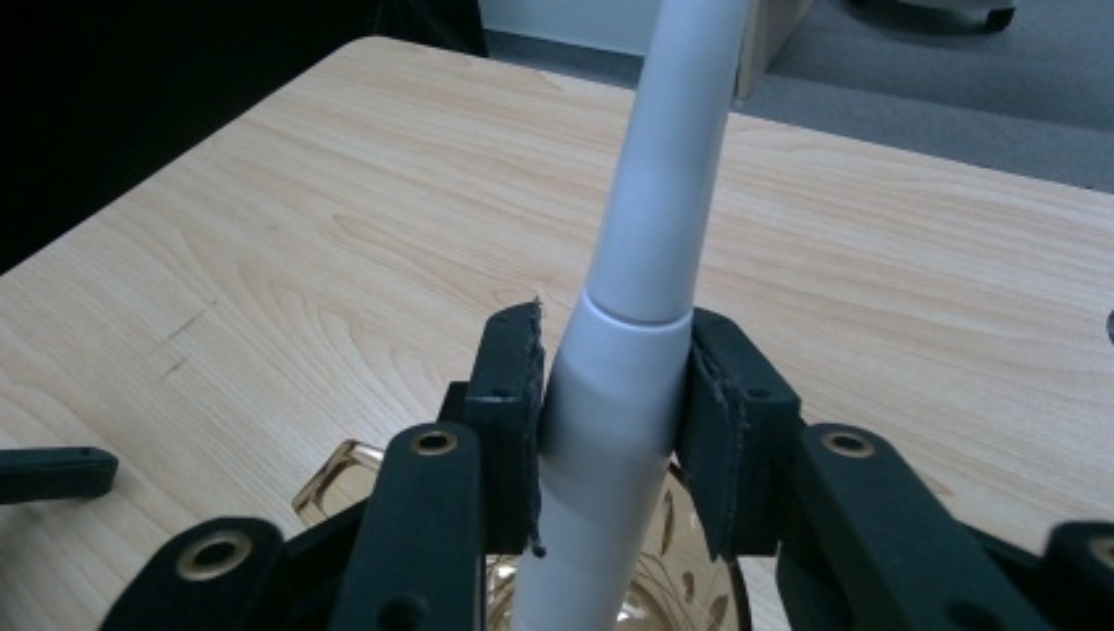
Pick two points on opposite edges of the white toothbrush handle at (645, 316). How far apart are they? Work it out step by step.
Real span ≈ 1.6 cm
Endpoints: (580, 304), (688, 325)
Span in the image = √((688 − 580)² + (325 − 304)²) = 110 px
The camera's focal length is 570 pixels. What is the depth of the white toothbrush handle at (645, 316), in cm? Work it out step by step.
Depth = focal length × real span ÷ span in the image = 570 × 1.6 ÷ 110 = 8.3 cm
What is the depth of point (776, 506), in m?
0.075
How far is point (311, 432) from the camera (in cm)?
24.6
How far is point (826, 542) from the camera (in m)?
0.060
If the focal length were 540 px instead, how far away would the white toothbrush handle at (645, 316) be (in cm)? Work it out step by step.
Depth = focal length × real span ÷ span in the image = 540 × 1.6 ÷ 110 = 7.9 cm
